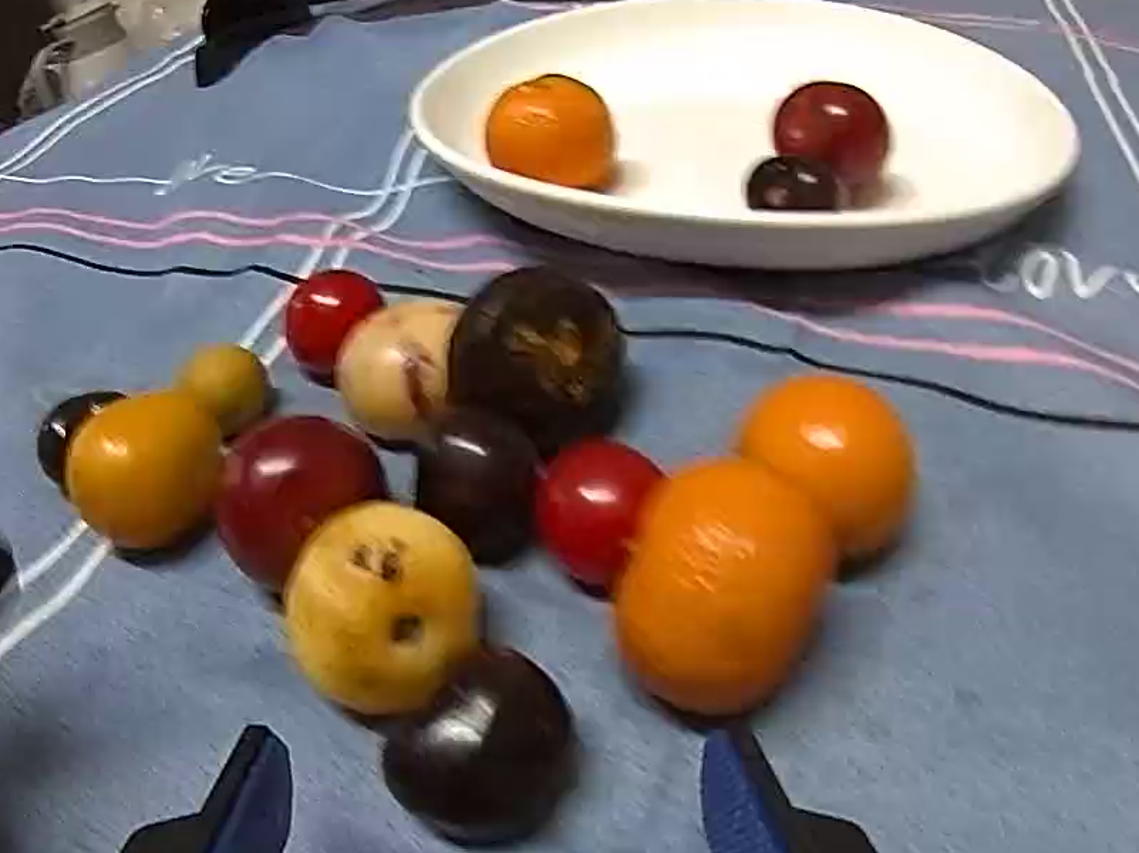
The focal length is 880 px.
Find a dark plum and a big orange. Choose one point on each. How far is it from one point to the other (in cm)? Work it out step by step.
Dark plum: at (479, 745), depth ≈ 13.6 cm
Big orange: at (724, 585), depth ≈ 13.4 cm
Gap in the image plane ≈ 4.6 cm
Depth gap = 13.6 − 13.4 = 0.2 cm
Total distance = √(gap in the image plane² + depth gap²) = √(4.6² + 0.2²) = 4.6 cm
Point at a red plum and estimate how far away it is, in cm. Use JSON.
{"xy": [831, 127], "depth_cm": 24.6}
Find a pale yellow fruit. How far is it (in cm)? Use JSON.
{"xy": [383, 606], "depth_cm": 15.1}
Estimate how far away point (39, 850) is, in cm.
15.3
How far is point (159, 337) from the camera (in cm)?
28.4
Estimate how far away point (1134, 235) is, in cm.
23.5
